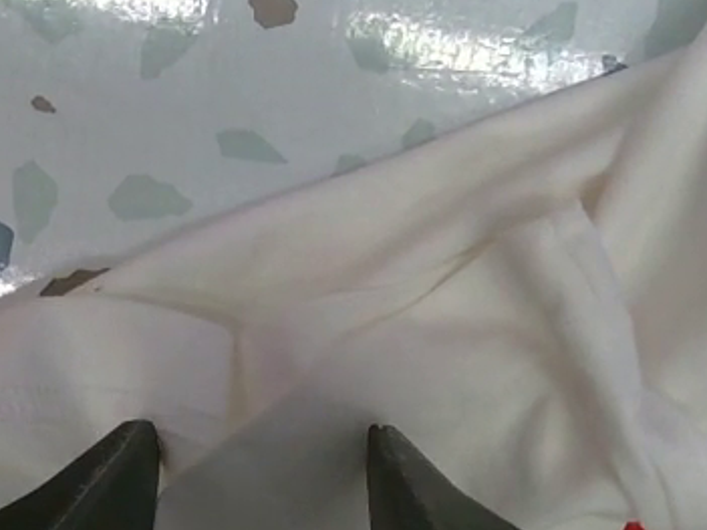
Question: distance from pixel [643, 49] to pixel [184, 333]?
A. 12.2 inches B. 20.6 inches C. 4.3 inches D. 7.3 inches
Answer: C.

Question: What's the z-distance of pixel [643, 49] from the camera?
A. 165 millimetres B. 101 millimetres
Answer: A.

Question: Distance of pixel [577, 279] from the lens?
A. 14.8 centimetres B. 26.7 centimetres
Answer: A.

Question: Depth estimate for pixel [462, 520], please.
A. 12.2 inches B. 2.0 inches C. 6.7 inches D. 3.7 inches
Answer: D.

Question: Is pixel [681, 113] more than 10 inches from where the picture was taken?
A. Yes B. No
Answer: B.

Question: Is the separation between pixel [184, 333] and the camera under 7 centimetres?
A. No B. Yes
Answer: A.

